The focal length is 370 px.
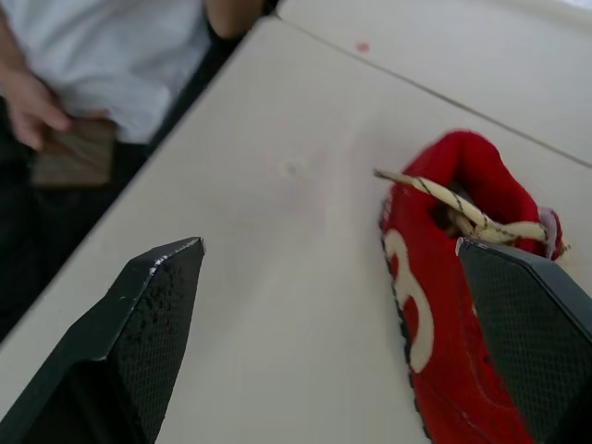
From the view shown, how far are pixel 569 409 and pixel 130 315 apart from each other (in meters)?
0.075

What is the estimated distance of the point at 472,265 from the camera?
0.096 m

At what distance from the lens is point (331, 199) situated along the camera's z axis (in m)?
0.212

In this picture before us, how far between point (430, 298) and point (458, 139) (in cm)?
9.5

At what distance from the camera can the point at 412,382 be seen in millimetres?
173

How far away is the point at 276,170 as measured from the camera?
21.9 centimetres

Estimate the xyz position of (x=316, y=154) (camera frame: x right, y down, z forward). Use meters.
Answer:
(0.010, -0.040, 0.223)

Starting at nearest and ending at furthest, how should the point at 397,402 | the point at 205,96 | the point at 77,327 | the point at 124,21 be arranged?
the point at 77,327, the point at 397,402, the point at 205,96, the point at 124,21

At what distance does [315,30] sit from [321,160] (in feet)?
0.358

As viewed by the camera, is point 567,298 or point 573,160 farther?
point 573,160

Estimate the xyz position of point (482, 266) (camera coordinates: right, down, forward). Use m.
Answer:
(0.046, 0.012, 0.091)

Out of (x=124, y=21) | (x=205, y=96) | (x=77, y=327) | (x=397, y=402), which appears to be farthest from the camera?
(x=124, y=21)

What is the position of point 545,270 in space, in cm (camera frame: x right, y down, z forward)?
(4.9, 1.0, 7.2)

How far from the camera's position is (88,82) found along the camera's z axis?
49.1 centimetres

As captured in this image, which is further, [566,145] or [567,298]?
[566,145]

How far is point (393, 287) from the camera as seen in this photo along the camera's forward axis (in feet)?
0.625

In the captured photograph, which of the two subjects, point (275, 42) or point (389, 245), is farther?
point (275, 42)

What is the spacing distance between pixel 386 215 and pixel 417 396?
3.49 inches

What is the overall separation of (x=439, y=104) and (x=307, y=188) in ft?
0.341

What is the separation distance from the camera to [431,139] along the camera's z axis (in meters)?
0.225

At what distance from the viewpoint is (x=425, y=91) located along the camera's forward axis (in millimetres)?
238

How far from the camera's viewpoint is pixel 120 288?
2.67 inches

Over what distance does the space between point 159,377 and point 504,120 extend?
0.787 ft
